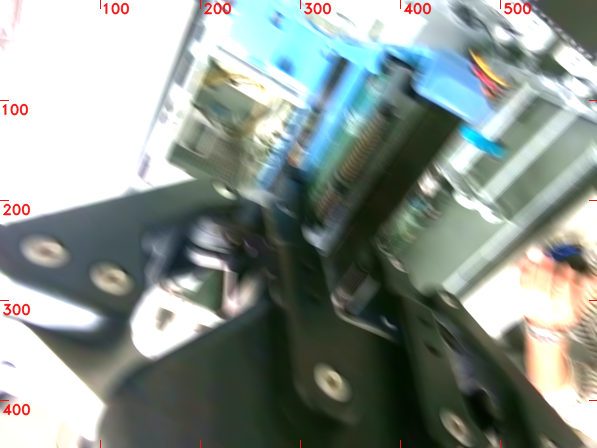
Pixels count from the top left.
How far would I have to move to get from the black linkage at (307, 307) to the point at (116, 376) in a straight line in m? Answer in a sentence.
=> It's about 0.037 metres.
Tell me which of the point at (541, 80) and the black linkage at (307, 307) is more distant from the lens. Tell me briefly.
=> The point at (541, 80), I'd say.
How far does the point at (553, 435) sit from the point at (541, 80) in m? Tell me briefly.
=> Best guess: 0.308 metres.
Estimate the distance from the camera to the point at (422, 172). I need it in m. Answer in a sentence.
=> It's about 0.113 metres away.
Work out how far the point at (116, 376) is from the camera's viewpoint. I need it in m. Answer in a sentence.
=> It's about 0.062 metres away.
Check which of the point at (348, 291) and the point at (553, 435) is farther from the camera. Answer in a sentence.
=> The point at (348, 291) is more distant.
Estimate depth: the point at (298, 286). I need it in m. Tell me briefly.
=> Estimated at 0.083 metres.
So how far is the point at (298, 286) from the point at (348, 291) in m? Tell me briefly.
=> Around 0.055 metres, point to point.
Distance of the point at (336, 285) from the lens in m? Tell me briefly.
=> Depth: 0.135 metres.
